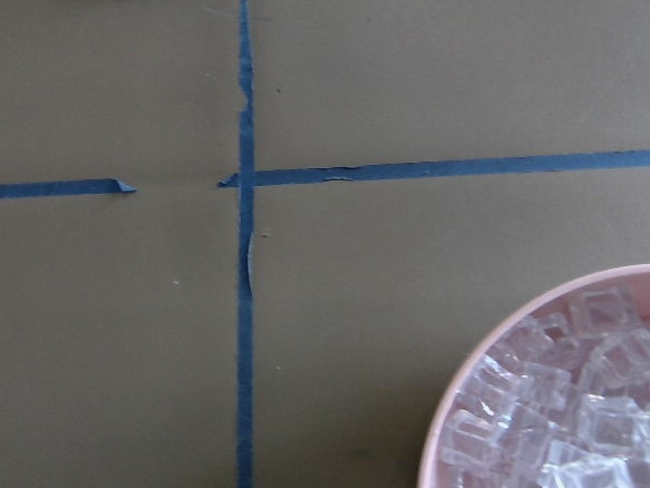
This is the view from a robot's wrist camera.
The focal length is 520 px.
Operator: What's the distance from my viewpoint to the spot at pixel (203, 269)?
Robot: Approx. 0.329 meters
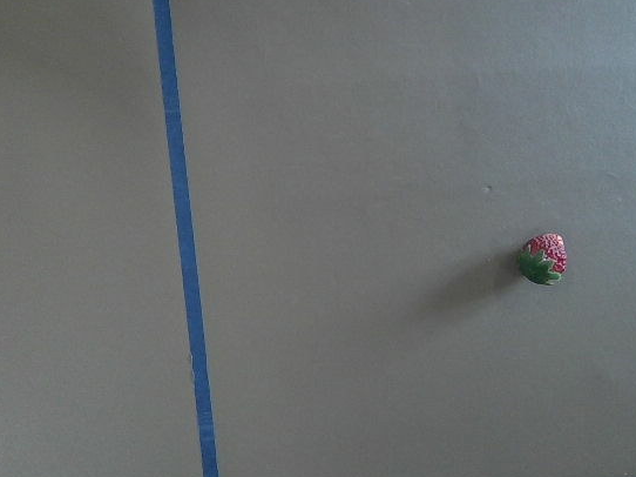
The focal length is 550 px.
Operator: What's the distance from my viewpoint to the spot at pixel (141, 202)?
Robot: Approx. 0.343 meters
